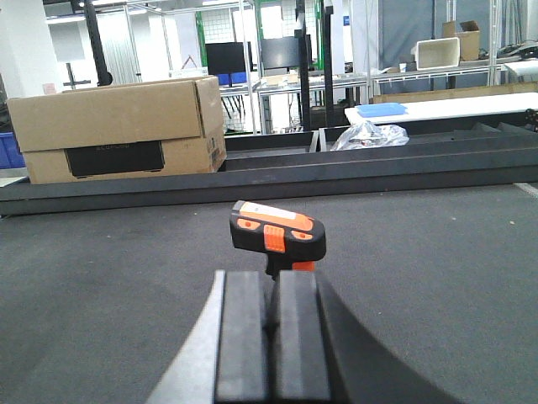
is the tan cardboard box at (160, 128) thinner than 0.11 m across
A: Yes B: No
B: No
Need depth of the tan cardboard box at (160, 128) from the camera.
A: 0.2 m B: 0.5 m C: 1.0 m D: 2.1 m
C: 1.0 m
Estimate how far from the lens the package at (365, 135) is.
A: 0.6 m B: 1.0 m C: 1.7 m D: 2.8 m
C: 1.7 m
